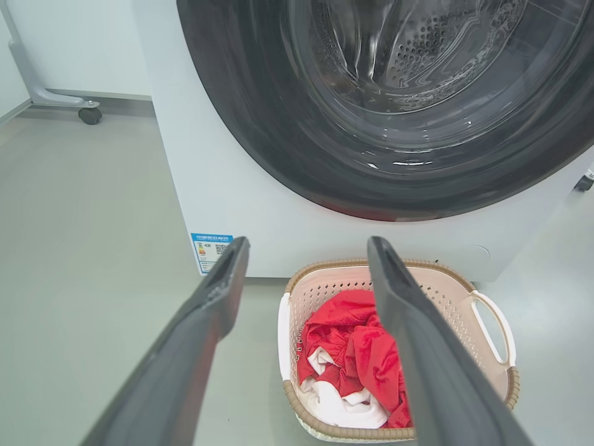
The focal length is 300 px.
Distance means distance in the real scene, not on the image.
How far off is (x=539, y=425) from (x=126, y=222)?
89.1cm

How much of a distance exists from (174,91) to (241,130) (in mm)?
86

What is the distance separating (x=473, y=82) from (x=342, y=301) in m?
0.344

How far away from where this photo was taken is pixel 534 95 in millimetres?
335

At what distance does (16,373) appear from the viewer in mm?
448

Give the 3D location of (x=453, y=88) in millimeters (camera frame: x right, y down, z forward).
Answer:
(189, -163, 361)

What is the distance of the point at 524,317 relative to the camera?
59.4cm

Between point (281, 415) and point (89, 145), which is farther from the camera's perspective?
point (89, 145)

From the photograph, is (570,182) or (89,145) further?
(89,145)

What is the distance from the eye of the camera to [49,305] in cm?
53.6

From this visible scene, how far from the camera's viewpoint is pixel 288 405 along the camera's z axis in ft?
1.469

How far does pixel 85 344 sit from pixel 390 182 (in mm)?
545

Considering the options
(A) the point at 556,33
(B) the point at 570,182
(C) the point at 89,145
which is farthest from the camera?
(C) the point at 89,145

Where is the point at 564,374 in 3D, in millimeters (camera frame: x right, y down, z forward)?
(497, 280, 510)

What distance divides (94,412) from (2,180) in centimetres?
70.6

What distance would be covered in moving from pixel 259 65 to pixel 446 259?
1.490ft

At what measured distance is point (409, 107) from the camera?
0.367 metres

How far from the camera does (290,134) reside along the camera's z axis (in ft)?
1.135

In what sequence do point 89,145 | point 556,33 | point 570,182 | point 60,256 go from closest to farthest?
point 556,33 < point 570,182 < point 60,256 < point 89,145

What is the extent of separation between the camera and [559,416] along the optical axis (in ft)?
1.492

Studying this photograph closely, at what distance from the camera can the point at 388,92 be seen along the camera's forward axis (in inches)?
14.19

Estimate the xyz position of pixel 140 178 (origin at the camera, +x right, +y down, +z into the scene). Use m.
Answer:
(-0.421, -0.119, 0.825)
